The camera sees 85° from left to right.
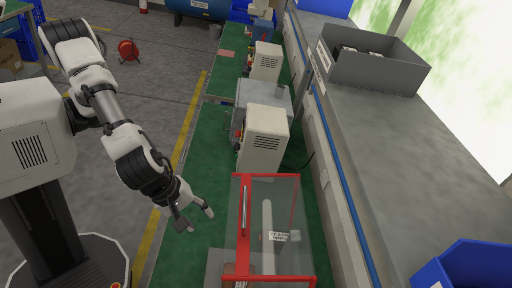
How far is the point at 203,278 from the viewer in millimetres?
1016

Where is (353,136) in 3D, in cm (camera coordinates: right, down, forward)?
(19.0, -1.5, 54.8)

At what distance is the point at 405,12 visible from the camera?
43.02 inches

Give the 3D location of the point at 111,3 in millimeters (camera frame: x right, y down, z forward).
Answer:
(-2808, -2731, 5457)

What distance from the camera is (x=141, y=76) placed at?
11.782 ft

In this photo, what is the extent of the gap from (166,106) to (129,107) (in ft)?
1.264

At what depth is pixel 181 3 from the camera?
489.0 cm

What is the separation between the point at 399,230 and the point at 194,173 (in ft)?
3.702

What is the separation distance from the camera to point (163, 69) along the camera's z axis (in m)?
3.843

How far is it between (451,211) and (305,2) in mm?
1108

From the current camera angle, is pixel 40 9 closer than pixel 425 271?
No

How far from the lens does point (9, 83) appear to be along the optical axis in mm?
809

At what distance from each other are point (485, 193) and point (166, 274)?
3.155 ft

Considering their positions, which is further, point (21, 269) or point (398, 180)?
point (21, 269)

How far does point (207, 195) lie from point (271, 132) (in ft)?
1.377

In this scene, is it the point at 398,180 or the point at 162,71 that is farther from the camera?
the point at 162,71

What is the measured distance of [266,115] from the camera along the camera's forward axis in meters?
1.327

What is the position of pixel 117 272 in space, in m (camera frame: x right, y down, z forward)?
(-0.744, 0.690, 1.508)

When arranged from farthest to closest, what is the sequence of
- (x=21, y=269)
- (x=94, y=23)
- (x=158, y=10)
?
(x=158, y=10) → (x=94, y=23) → (x=21, y=269)

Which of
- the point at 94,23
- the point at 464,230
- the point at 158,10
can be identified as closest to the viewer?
the point at 464,230

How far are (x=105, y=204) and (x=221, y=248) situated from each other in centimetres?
140.9

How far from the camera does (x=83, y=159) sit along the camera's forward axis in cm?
237.8

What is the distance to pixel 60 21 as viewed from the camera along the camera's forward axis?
557mm
